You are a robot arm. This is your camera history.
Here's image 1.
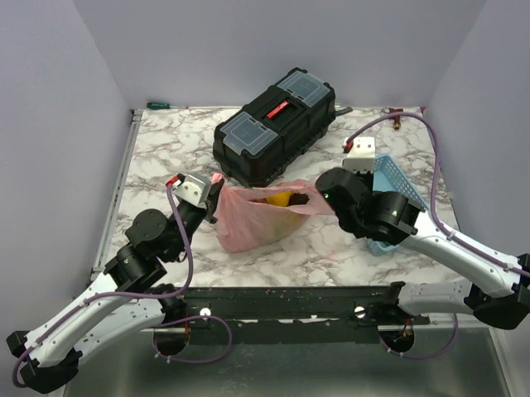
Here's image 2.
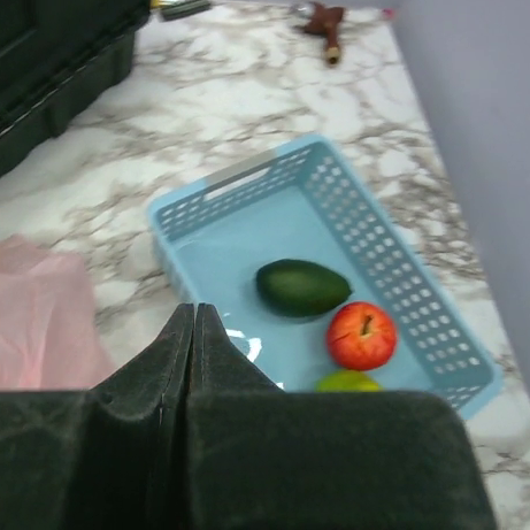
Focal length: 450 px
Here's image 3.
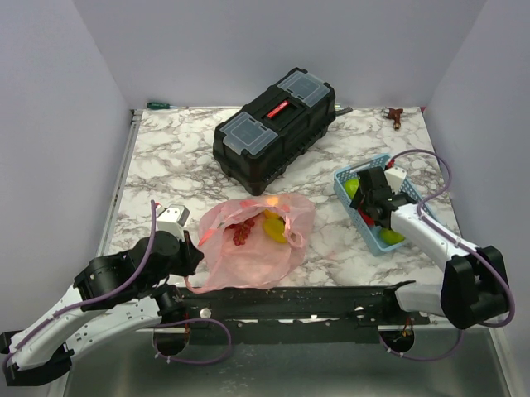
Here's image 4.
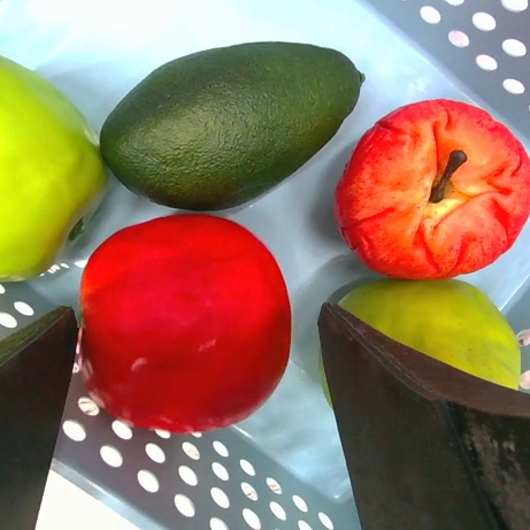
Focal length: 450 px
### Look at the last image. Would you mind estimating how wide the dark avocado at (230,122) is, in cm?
Just about 5.6 centimetres.

